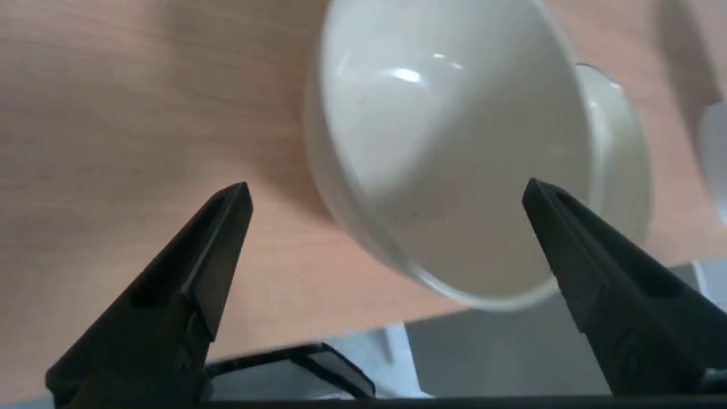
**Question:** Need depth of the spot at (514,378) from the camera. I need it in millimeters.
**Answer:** 670 millimeters

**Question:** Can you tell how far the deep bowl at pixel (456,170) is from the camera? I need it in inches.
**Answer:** 7.3 inches

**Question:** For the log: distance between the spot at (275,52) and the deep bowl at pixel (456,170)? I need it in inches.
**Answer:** 4.0 inches

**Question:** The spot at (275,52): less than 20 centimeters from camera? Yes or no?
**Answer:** Yes

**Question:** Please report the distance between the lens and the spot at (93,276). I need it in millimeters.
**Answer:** 119 millimeters

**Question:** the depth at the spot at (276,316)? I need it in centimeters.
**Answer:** 14.8 centimeters

